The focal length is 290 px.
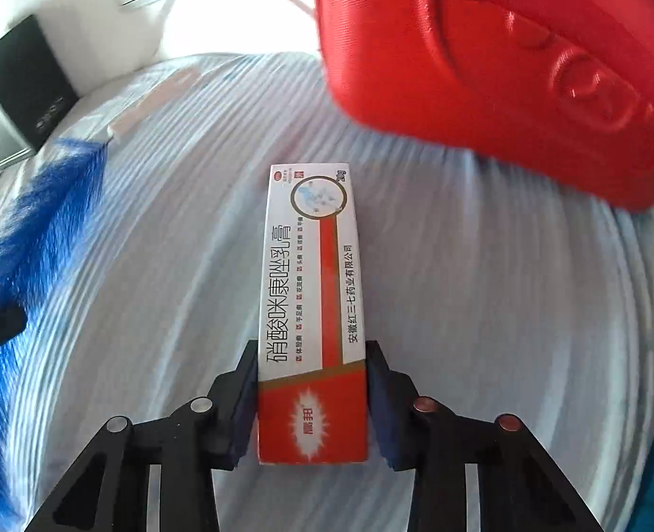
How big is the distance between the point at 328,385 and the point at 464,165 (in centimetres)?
16.1

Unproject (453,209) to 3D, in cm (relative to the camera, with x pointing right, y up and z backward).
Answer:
(7.5, 3.3, -15.9)

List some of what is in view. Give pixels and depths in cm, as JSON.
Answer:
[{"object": "white-and-red ointment box", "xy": [312, 308], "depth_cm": 11.1}]

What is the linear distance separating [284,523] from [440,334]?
0.383ft

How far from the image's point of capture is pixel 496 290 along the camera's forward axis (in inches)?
5.45

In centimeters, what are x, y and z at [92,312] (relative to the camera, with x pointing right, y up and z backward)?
(-14.2, -2.8, -13.4)

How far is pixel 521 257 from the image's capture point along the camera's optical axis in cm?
14.6

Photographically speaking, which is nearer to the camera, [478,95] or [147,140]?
[478,95]

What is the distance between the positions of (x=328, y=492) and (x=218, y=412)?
0.072m

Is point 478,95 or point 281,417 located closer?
point 281,417

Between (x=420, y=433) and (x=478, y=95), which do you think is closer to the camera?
(x=420, y=433)

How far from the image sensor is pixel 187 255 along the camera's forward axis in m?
0.148

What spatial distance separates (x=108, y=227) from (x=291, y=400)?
16.6 centimetres

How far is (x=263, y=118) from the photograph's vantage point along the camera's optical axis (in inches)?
7.63

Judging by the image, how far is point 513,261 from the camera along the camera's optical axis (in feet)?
0.476

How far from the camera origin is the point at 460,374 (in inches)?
4.82

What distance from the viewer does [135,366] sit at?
123 mm

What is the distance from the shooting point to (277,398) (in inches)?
3.78
